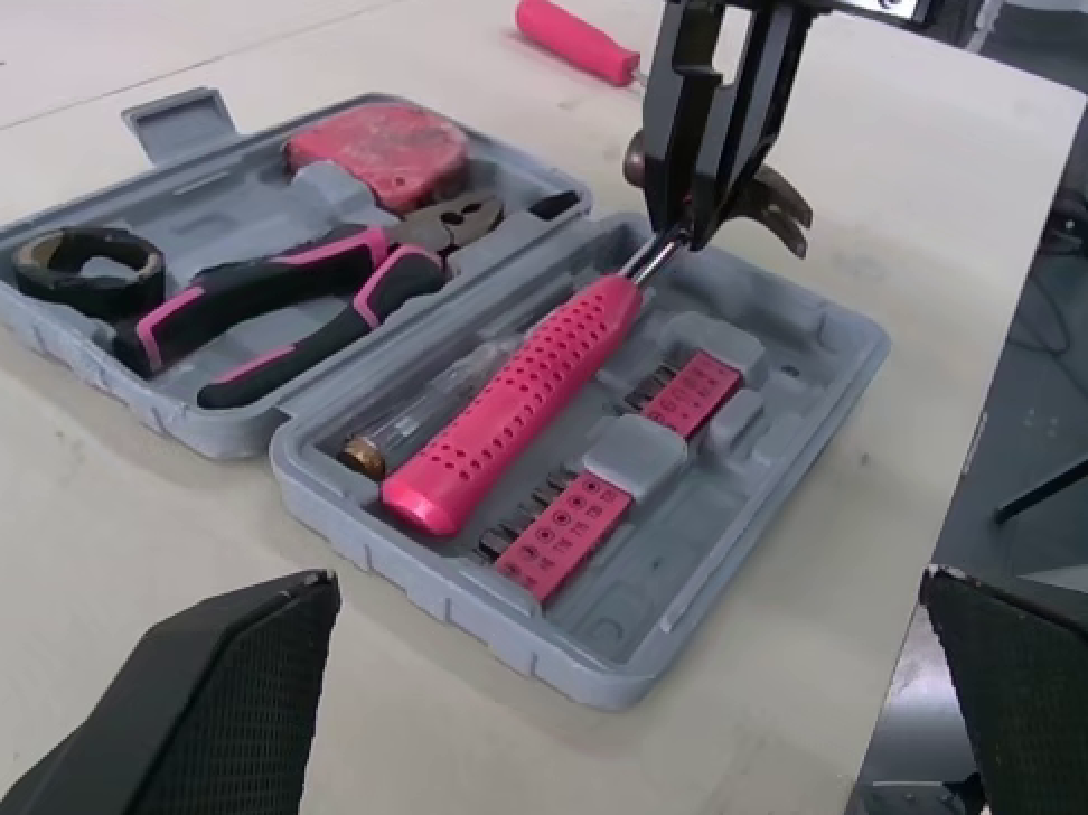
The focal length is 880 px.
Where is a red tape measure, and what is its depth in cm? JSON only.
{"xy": [372, 148], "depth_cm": 33.9}
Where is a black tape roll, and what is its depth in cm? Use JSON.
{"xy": [88, 258], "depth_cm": 27.4}
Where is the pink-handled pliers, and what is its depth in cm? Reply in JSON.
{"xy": [289, 298], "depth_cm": 28.1}
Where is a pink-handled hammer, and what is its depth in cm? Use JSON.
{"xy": [513, 399], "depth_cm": 24.2}
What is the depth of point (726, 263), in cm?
32.8
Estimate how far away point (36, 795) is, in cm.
6.0
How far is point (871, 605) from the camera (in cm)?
24.5
